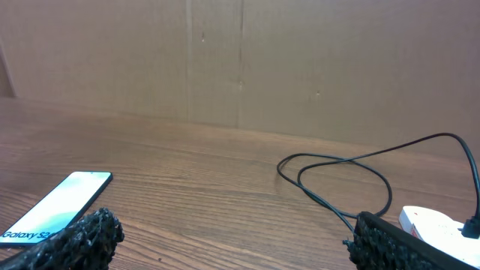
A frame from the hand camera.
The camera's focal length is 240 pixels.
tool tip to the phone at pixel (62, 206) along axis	207 millimeters.
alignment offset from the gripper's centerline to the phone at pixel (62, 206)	Left 262 millimeters, down 176 millimeters.
